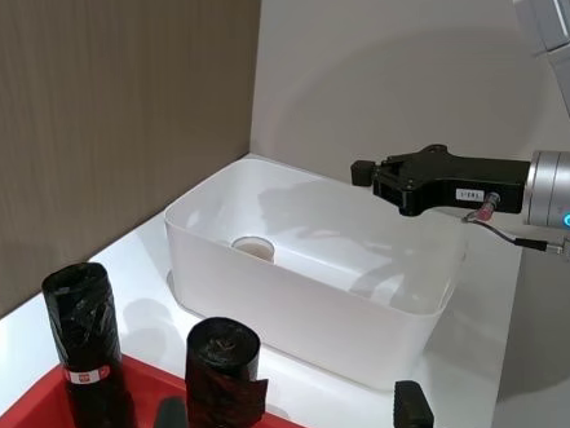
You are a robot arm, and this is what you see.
[request] Is pixel 147,95 less than 1 m away from where the picture was taken? Return a boolean.
[reply] True
[request] What's the straight distance from pixel 481,167 over to pixel 25,104? A rough figure will do.
[reply] 0.41 m
[request] Pick the nearer of pixel 481,167 and pixel 153,185.
[reply] Pixel 481,167
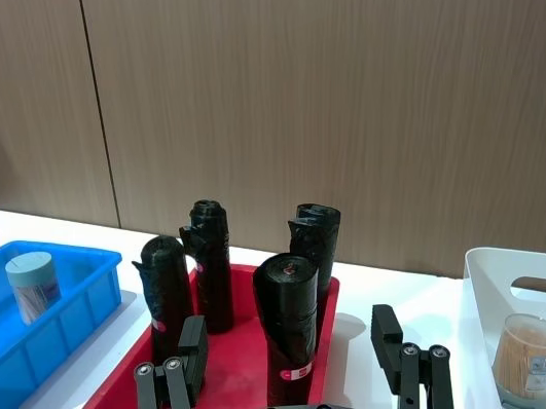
[request] Is pixel 139,343 less than 0.9 m away from where the picture was taken? Return a boolean.
[reply] True
[request] What's the straight distance from pixel 470,118 over to pixel 486,28? A rough figure will do.
[reply] 0.10 m
[request] Pick the nearer of pixel 116,155 and pixel 486,28.
[reply] Pixel 486,28
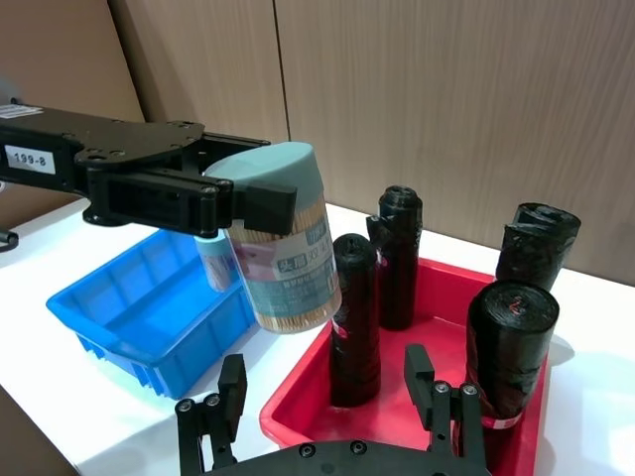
[request] Is pixel 399,321 less than 0.9 m away from where the picture was taken? Return a boolean.
[reply] True
[request] What's the straight distance from pixel 275,226 over to pixel 540,264? A rough figure will do.
[reply] 0.25 m
[request] Pick the nearer of pixel 275,226 and pixel 27,211.
[reply] Pixel 275,226
